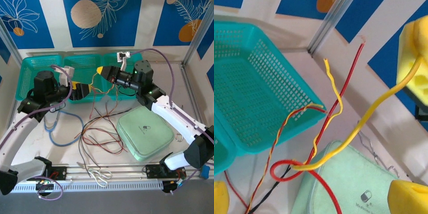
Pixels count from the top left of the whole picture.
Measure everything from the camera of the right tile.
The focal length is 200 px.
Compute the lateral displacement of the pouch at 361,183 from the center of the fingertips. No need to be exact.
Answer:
Seen from the wrist camera, the pouch at 361,183 is offset from the fingertips by 12 cm right.
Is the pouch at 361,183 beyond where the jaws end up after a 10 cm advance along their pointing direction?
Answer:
Yep
